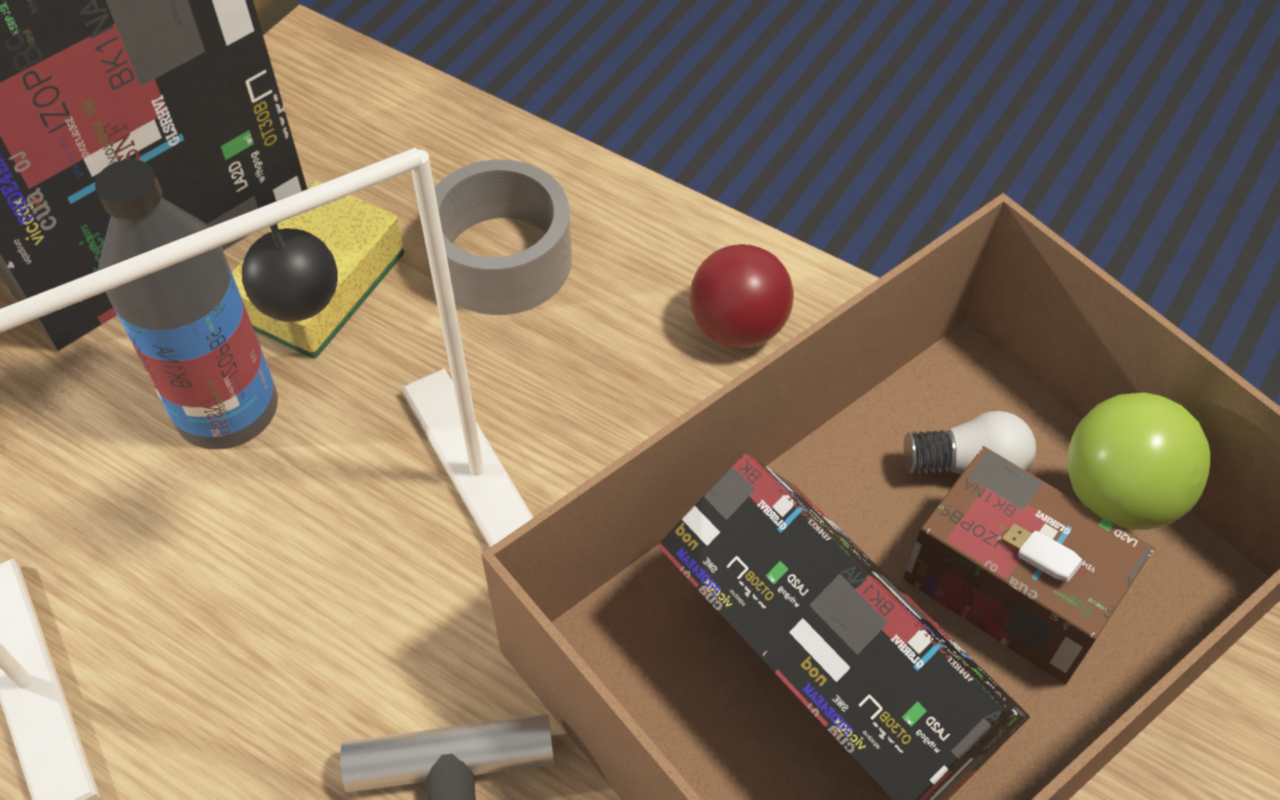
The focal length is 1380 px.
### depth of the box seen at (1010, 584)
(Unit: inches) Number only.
28.9

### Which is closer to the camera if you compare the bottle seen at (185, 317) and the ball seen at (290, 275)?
ball

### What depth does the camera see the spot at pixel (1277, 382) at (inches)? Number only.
71.0

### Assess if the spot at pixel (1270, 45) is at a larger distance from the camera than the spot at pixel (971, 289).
Yes

